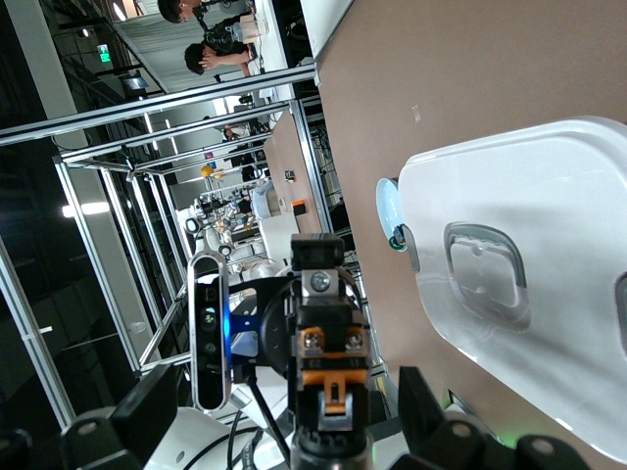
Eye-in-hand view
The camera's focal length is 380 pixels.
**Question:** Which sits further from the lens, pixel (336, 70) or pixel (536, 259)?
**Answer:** Pixel (336, 70)

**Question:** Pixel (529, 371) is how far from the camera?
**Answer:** 31.5 centimeters

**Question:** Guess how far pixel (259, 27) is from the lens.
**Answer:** 231.9 centimeters

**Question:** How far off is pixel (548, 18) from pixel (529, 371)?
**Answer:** 35.4 centimeters

